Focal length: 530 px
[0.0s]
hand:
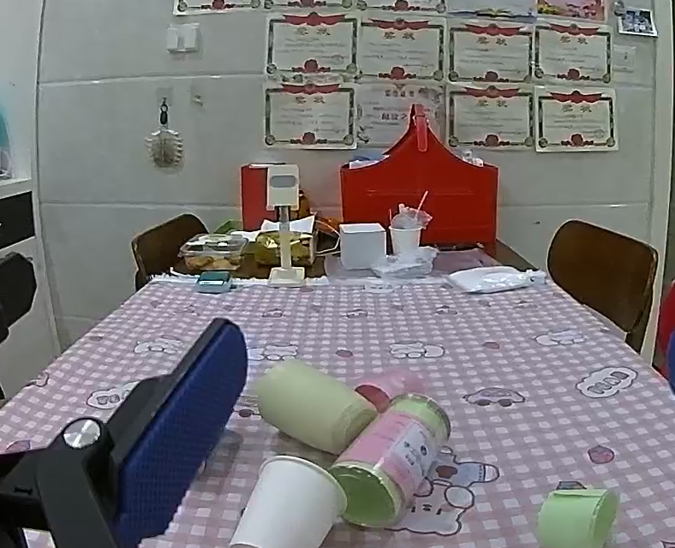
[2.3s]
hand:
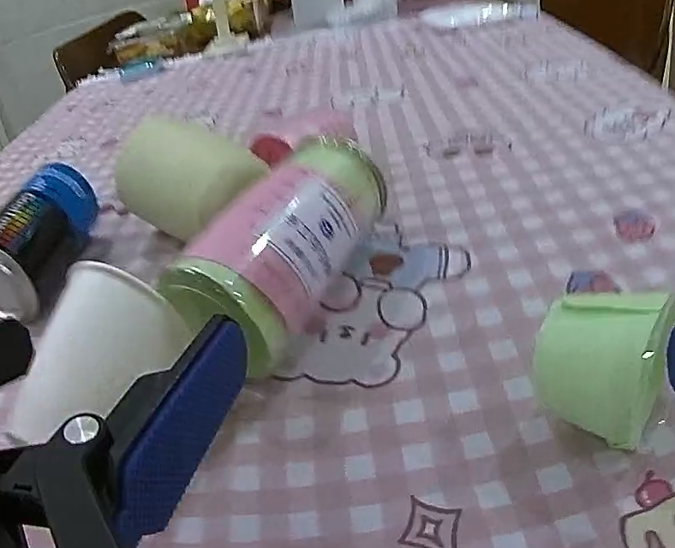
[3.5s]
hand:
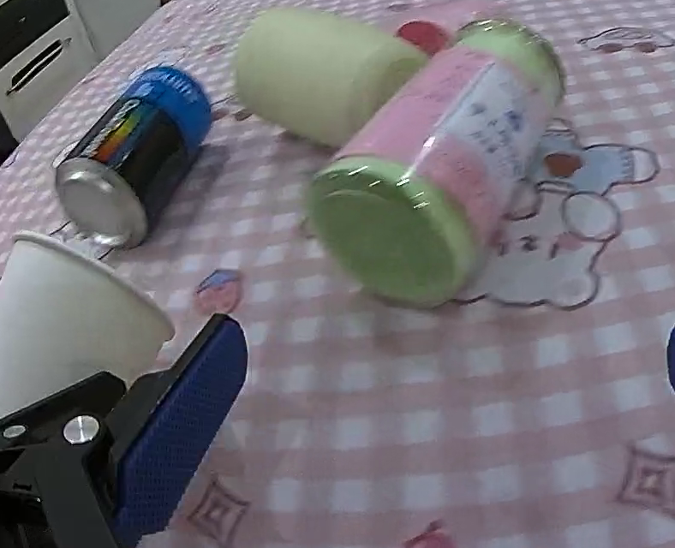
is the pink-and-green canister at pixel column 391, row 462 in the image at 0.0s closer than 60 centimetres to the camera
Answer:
Yes.
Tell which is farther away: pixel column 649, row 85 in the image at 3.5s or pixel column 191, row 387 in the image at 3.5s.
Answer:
pixel column 649, row 85 in the image at 3.5s
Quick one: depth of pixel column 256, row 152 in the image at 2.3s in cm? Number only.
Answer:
34.7
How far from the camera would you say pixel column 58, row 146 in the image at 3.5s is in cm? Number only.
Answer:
46.9
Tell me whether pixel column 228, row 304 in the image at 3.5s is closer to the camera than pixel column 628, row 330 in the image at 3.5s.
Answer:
No.
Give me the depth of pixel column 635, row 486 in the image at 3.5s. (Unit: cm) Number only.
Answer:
13.8
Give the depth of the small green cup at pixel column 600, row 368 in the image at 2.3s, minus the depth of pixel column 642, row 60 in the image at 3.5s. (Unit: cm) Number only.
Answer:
-12.7
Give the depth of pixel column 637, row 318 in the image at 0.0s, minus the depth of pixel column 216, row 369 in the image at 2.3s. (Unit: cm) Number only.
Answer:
80.6
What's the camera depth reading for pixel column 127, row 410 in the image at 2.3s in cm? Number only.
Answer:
9.1
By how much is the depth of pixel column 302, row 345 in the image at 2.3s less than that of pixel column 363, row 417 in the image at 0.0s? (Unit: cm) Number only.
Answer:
22.6
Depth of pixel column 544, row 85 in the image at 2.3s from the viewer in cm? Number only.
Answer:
50.1
